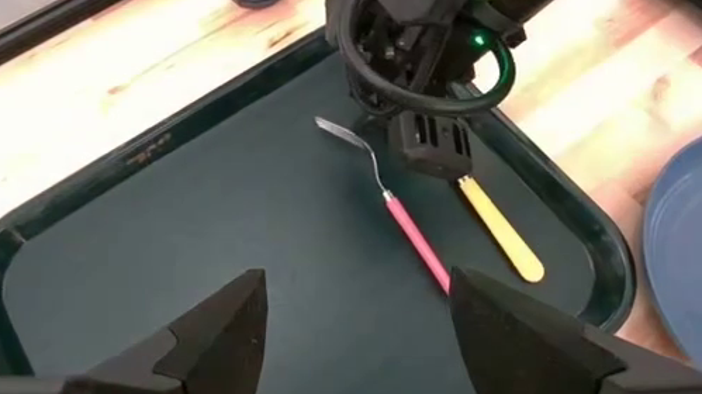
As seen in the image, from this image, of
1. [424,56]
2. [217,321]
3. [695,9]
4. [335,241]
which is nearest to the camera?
[217,321]

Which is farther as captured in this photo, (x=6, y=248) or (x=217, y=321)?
(x=6, y=248)

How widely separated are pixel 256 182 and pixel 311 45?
0.143 meters

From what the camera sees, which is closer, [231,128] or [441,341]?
[441,341]

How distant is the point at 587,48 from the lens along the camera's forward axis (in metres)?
0.470

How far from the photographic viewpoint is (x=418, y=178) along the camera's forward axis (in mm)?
407

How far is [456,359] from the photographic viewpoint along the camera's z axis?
349 millimetres

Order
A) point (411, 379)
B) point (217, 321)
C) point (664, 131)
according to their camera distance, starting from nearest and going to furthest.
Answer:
point (217, 321), point (411, 379), point (664, 131)

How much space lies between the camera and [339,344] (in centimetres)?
35.0

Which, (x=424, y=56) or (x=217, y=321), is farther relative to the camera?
(x=424, y=56)

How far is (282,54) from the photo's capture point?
0.425m

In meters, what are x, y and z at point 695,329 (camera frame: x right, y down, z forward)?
(0.259, 0.101, 0.359)

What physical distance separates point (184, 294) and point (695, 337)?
0.391m

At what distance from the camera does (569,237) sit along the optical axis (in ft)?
1.281

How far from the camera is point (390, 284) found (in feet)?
1.212

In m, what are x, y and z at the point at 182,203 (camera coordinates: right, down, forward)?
(-0.148, 0.006, 0.388)

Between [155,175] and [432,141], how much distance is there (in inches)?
9.94

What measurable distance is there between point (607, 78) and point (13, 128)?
57.0 cm

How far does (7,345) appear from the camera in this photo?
0.329m

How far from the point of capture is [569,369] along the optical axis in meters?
0.065

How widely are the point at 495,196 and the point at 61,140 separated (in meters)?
0.400

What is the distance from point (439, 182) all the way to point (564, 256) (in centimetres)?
11.7

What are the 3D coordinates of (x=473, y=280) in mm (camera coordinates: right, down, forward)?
(25, 18, 98)
